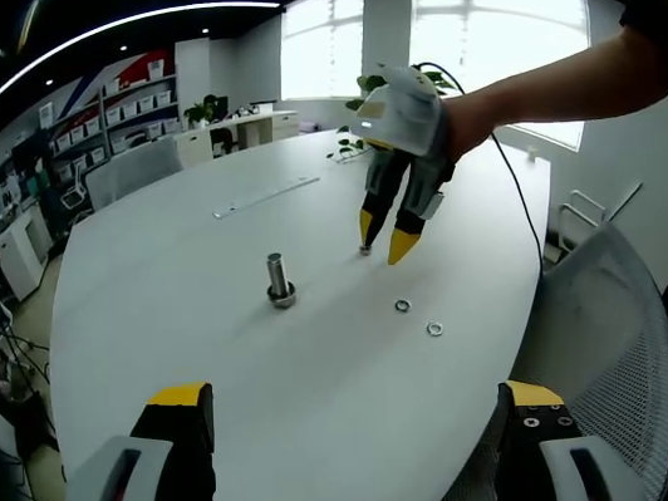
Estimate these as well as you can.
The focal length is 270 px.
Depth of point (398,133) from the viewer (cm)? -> 19.5cm
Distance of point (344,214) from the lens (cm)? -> 51.8cm
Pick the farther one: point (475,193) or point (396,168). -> Point (475,193)
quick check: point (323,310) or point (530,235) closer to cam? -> Point (323,310)
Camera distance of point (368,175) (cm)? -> 29.2cm
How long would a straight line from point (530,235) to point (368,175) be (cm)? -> 41.4cm
